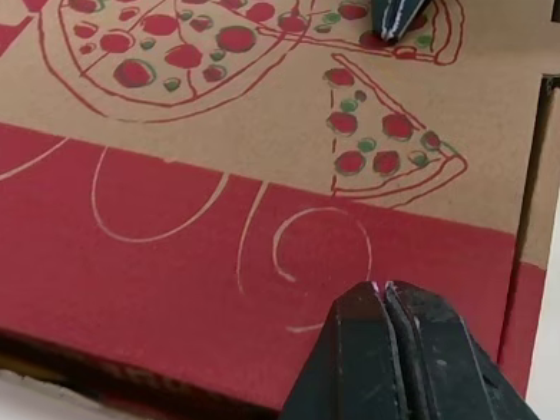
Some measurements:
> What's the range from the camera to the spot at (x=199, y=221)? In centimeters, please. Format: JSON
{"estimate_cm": 12.1}
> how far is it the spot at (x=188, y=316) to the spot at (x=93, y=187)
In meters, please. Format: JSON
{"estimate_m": 0.040}
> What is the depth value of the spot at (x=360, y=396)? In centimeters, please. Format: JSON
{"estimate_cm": 6.3}
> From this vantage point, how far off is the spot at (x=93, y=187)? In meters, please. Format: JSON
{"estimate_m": 0.129}
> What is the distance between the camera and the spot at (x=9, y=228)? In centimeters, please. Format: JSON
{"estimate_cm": 12.4}
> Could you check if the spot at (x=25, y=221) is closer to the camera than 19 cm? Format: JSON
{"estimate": true}
